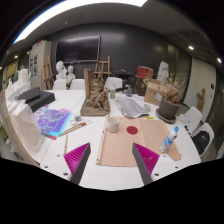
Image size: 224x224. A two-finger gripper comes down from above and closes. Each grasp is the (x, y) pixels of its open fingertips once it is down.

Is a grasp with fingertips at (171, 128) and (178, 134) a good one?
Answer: Yes

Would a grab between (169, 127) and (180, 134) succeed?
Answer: Yes

